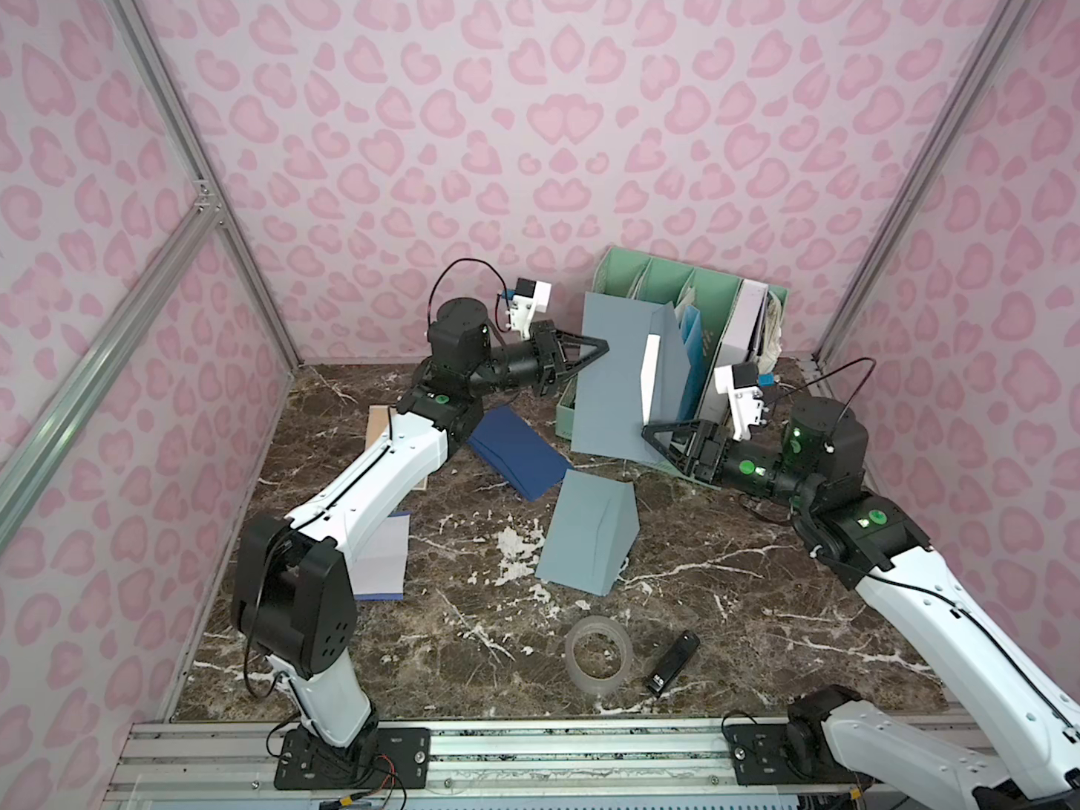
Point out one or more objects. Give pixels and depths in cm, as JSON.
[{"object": "clear tape roll", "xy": [604, 624], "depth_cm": 82.7}, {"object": "small black stapler", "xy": [671, 666], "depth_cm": 79.6}]
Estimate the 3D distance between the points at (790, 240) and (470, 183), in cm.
60.9
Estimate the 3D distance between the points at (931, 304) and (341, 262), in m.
1.07
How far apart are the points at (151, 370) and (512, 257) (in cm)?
63.6
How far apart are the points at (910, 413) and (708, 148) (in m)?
0.60
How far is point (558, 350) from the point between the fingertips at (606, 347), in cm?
7.2
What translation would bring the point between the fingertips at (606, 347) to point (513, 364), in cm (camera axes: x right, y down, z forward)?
-11.9, 2.7, -4.8
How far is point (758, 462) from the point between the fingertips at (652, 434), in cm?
13.6
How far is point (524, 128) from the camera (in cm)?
90.7
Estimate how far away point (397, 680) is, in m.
0.82
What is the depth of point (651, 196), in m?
0.99
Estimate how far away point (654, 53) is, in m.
0.82
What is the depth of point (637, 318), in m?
0.74
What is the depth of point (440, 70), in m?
0.84
